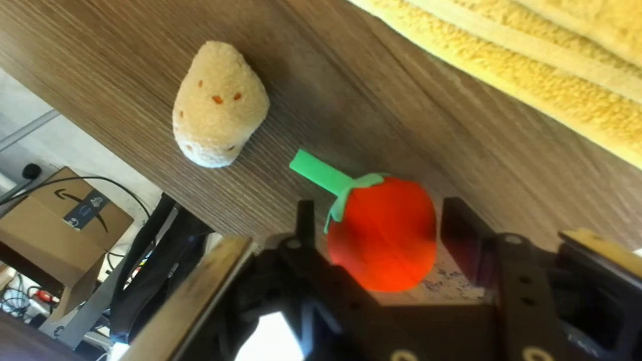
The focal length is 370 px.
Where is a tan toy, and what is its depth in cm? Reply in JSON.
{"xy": [221, 104], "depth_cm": 16.4}
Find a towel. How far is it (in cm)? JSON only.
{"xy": [527, 54], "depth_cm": 13.7}
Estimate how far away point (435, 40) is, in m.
0.14
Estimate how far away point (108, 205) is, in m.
1.30
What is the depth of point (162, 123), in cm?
21.4
